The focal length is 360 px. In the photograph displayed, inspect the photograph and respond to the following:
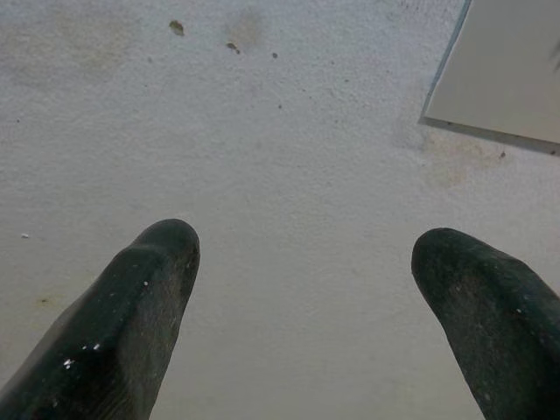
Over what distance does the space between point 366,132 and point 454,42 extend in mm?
77

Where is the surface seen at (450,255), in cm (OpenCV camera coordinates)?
(4.0, 1.1, 8.5)

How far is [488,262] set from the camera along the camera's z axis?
0.243 feet

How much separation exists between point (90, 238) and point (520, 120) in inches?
12.50

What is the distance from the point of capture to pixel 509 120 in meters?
0.257

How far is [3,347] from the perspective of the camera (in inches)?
10.58

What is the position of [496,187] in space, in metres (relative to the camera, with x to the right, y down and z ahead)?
(0.173, -0.018, 0.287)

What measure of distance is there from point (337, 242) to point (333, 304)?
2.68 inches

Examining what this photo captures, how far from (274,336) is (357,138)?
0.628 feet

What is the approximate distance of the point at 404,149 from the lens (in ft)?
0.833

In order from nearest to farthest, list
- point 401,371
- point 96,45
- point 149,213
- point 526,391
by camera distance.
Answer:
1. point 526,391
2. point 96,45
3. point 149,213
4. point 401,371

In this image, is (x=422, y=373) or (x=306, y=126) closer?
(x=306, y=126)

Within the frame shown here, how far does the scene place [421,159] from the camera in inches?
10.27

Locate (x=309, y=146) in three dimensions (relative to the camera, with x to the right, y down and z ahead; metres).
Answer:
(0.017, -0.043, 0.239)

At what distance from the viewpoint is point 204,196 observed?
241mm

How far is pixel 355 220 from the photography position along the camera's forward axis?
0.911 ft

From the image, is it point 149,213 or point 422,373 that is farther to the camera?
point 422,373

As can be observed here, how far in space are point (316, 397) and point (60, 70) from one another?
371mm

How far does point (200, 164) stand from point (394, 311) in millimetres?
231

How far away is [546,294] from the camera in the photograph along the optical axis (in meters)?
0.065

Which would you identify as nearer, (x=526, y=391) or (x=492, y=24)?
(x=526, y=391)

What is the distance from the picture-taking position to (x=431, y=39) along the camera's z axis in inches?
8.63

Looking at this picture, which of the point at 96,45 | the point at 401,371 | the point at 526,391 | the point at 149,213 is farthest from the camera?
the point at 401,371
